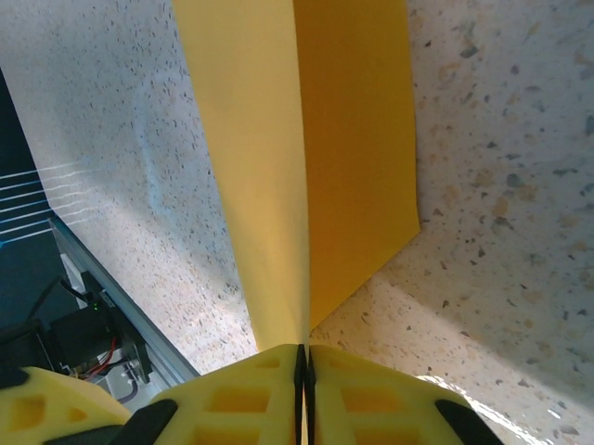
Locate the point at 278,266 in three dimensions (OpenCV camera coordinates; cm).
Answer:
(-0.8, 1.6, 14.3)

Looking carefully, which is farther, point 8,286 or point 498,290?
point 8,286

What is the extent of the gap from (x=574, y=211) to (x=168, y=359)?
35.5 centimetres

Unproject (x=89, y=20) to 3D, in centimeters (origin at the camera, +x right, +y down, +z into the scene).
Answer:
(-12.4, -12.2, 21.3)

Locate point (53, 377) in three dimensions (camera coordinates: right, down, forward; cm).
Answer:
(-8.4, 5.2, 12.4)

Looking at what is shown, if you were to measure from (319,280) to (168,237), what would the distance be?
15.4cm

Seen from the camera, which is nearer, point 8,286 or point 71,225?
point 71,225

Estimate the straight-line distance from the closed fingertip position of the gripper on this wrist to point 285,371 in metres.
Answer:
0.022

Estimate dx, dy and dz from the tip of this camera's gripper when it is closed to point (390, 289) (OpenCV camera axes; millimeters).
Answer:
(26, -15, 16)

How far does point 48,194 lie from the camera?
0.564 metres

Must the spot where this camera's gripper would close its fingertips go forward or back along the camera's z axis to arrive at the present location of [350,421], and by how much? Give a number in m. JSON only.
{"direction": "back", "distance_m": 0.037}

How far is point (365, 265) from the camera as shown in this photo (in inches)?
4.11

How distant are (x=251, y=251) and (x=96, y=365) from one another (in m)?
0.406

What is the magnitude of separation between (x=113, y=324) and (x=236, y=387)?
17.12 inches

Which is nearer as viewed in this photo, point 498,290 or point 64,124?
point 498,290

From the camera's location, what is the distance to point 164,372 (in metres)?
0.371

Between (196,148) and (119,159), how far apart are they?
0.389ft

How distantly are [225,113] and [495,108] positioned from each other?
95 mm

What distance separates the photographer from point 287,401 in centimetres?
6.1

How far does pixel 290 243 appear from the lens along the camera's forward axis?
13.1 centimetres

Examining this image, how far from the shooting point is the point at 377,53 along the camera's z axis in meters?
0.082

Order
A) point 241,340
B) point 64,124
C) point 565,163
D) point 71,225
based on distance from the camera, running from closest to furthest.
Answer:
point 565,163
point 241,340
point 64,124
point 71,225

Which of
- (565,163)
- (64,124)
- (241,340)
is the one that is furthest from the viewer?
(64,124)

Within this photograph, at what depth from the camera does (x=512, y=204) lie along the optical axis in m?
0.076

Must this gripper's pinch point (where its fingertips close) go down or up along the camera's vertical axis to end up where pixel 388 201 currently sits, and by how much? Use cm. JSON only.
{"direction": "up", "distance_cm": 4.1}

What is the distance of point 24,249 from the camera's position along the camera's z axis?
0.655 meters

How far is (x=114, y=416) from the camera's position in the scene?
119 millimetres
